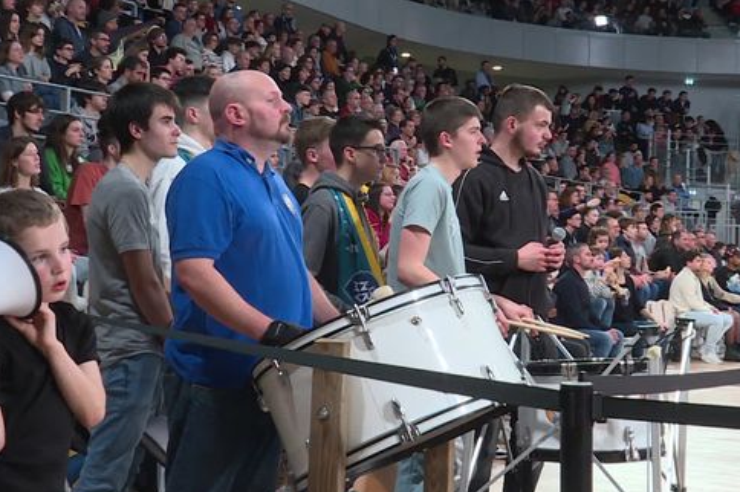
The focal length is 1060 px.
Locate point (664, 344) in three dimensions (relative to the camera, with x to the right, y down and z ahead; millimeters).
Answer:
(1180, 395, 4270)

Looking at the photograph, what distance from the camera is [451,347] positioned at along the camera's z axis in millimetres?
2789

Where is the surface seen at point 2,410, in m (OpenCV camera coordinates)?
(-0.80, 0.36, 2.30)

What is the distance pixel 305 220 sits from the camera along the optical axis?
4.18 meters

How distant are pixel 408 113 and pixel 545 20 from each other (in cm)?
981

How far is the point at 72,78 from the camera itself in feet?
31.3

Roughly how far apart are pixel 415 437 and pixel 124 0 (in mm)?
11349

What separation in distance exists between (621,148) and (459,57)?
4.58 m

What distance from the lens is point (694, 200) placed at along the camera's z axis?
21084mm

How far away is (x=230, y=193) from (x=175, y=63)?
6974 millimetres

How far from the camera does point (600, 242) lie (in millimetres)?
11021

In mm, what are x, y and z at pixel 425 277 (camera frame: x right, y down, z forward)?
(187, 105, 3548)

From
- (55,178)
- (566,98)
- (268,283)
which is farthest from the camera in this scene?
(566,98)

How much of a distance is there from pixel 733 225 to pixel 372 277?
57.3ft

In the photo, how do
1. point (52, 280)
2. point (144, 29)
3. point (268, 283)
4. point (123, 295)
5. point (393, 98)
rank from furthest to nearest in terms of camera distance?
point (393, 98)
point (144, 29)
point (123, 295)
point (268, 283)
point (52, 280)

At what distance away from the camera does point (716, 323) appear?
41.8 ft

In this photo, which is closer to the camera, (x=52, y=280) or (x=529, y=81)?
(x=52, y=280)

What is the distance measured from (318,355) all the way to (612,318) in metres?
9.29

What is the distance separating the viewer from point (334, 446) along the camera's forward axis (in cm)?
258

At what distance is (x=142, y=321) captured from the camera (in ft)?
11.0

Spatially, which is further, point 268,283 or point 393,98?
point 393,98

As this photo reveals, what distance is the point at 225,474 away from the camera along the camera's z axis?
2.70m

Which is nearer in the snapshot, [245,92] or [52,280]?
[52,280]
